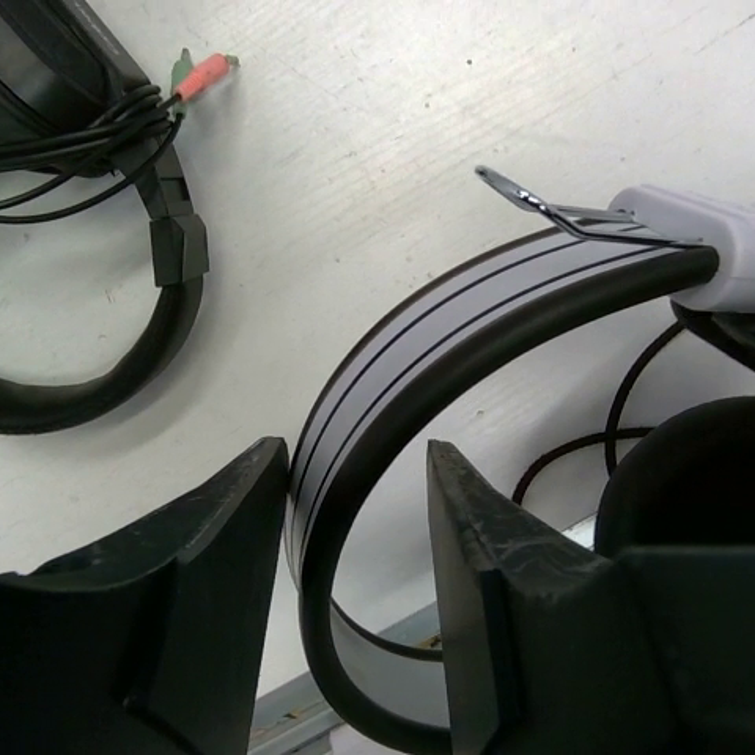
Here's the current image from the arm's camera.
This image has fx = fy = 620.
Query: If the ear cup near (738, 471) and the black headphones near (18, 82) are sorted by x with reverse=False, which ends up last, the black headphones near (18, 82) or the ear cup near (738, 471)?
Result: the ear cup
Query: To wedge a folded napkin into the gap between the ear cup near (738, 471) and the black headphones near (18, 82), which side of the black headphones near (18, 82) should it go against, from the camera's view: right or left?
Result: right
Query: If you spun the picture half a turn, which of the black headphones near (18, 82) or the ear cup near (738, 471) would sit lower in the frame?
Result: the black headphones
